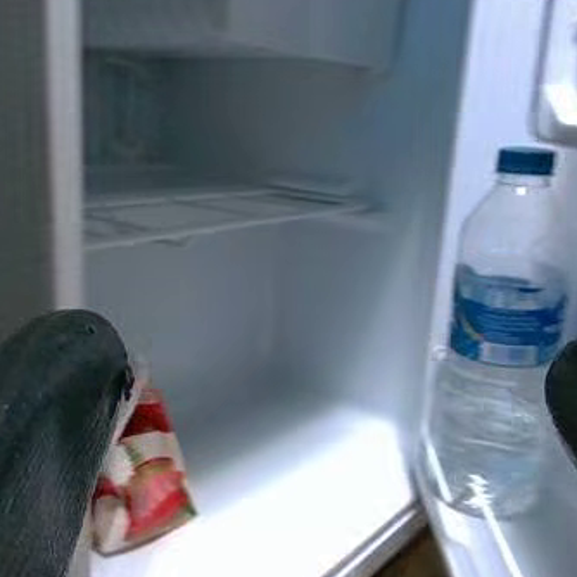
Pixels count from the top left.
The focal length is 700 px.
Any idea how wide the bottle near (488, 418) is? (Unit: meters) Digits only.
0.055
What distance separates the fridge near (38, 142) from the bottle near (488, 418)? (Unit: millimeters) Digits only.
278
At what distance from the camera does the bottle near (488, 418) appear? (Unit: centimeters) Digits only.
37.8
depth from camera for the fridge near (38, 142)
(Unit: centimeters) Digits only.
19.6
